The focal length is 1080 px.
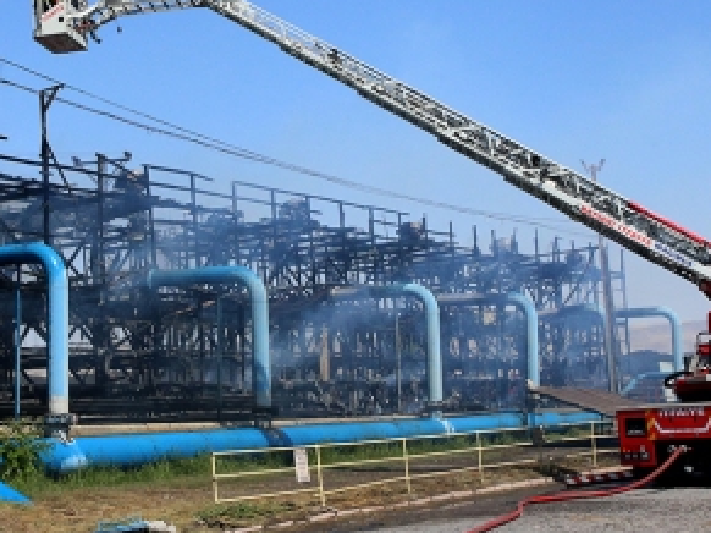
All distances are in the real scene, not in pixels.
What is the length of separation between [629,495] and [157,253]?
15.6 m

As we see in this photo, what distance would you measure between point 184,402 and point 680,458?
40.5 feet

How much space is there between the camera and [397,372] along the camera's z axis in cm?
3442

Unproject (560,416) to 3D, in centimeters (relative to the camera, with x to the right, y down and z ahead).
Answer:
(646, 480, 3549)

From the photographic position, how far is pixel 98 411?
2522cm

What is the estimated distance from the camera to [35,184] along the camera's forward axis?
24557 millimetres

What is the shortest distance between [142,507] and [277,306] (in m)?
15.8

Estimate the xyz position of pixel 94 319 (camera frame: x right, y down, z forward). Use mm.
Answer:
(-6513, 1309, 26504)

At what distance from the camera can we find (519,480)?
2031cm

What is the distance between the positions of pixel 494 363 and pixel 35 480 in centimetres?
2582

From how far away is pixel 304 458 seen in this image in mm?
16888

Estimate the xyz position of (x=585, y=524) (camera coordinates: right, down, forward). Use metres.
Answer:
(2.82, 3.21, 13.85)

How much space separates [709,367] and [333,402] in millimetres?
14527

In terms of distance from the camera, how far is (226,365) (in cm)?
3128

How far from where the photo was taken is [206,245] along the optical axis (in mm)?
30374

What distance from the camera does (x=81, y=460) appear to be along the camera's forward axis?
18.7 m

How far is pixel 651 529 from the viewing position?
13.3 metres

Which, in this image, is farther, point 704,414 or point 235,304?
point 235,304

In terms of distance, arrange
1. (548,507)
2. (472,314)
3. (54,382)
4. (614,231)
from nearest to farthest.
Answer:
(548,507) < (54,382) < (614,231) < (472,314)

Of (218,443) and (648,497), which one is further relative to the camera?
(218,443)

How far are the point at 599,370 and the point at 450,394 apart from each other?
32.0 feet

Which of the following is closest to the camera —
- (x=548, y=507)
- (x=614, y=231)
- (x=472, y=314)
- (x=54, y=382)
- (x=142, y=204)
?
(x=548, y=507)
